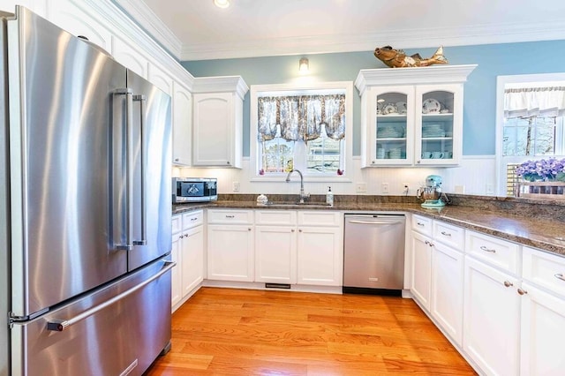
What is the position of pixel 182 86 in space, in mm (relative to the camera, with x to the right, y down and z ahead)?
(-1074, -1093, 2834)

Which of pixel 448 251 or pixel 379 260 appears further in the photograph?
pixel 379 260

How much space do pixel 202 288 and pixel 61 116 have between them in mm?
2218

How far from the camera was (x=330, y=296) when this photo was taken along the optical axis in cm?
261

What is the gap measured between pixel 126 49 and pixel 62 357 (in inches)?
78.8

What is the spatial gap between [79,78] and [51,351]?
1.04 m

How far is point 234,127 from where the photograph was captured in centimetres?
304

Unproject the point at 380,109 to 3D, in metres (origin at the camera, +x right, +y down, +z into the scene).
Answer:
(1.07, -0.86, 2.91)

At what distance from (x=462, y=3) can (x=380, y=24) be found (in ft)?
2.40

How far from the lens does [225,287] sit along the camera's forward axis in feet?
9.17

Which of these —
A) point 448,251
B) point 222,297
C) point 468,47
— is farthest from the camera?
point 468,47

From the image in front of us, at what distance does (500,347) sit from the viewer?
1300 mm

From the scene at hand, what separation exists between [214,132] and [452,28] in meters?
2.92

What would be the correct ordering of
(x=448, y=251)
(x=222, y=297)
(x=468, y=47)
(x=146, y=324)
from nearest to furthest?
(x=146, y=324), (x=448, y=251), (x=222, y=297), (x=468, y=47)

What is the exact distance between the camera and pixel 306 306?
238 centimetres

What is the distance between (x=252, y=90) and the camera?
3.26 meters

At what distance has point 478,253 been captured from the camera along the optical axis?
58.9 inches

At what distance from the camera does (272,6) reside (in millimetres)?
2539

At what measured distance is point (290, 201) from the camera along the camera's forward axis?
10.6 ft

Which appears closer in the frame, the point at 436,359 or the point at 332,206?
the point at 436,359

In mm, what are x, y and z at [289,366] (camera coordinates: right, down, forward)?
(40, 1083, 1601)

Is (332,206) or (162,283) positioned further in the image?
(332,206)

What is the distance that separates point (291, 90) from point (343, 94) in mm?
629
